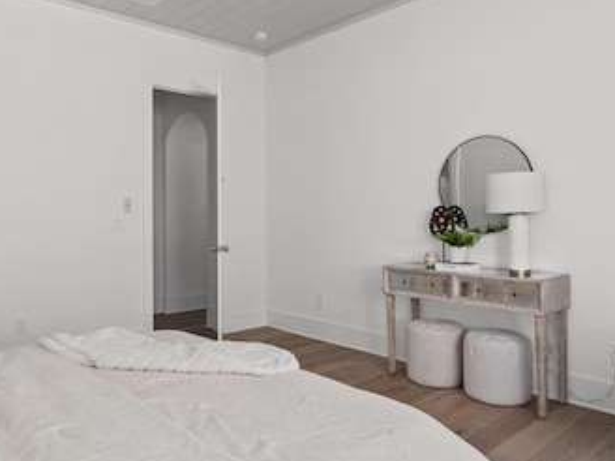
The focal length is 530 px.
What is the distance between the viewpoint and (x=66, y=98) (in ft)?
12.6

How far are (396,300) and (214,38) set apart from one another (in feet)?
9.21

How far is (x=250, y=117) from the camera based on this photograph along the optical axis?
510 cm

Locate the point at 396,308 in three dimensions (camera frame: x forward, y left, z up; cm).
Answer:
(416, -68, -60)

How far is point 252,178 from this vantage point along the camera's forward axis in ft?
16.9

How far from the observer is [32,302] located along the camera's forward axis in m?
3.67

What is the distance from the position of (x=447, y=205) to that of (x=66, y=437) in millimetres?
3009

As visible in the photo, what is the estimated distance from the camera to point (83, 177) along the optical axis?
12.9 ft

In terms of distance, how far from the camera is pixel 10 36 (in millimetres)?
3549

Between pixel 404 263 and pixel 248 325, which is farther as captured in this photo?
pixel 248 325

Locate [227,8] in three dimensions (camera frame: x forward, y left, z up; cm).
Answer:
(401, 62, 172)

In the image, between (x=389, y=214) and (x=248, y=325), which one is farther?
(x=248, y=325)

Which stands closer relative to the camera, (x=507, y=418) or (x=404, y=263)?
(x=507, y=418)

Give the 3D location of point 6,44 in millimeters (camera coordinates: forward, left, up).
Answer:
(3536, 2113, 1309)

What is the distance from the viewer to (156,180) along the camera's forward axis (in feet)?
18.9

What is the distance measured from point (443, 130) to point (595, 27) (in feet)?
3.58

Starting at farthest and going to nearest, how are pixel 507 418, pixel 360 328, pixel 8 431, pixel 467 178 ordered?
1. pixel 360 328
2. pixel 467 178
3. pixel 507 418
4. pixel 8 431

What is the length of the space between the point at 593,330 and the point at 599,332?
30mm

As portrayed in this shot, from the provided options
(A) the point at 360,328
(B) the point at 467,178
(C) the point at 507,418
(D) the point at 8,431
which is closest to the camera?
(D) the point at 8,431

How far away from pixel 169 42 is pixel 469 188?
9.10 ft

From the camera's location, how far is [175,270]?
19.5 ft

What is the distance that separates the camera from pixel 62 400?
5.40ft

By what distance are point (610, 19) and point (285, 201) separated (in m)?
2.91
